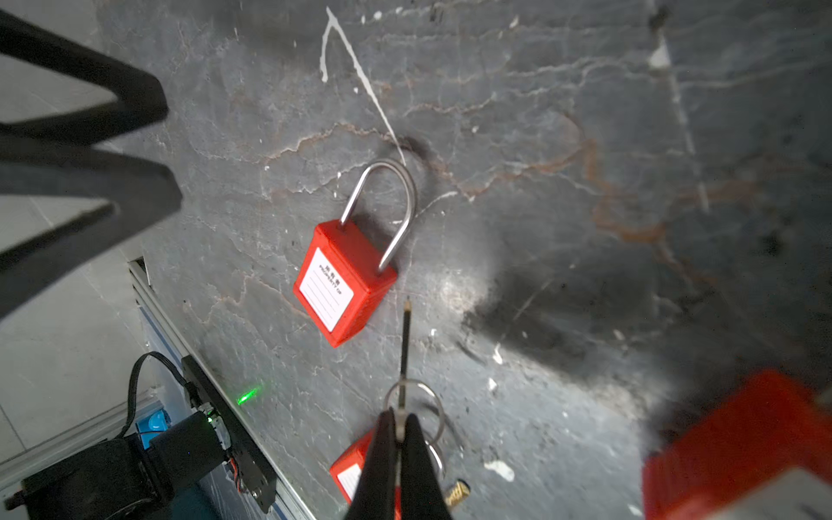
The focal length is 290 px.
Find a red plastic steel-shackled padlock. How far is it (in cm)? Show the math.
Pixel: (348, 275)
Edge pixels: (320, 223), (396, 276)
Apparent span = √((396 - 320)² + (276 - 223)²) = 93 px
Physical span ≈ 4.1 cm
Depth = focal length × physical span / apparent span = 290 × 4.1 / 93 = 12.8 cm
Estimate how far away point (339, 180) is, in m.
0.14
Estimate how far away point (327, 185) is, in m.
0.15
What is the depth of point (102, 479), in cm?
25.2
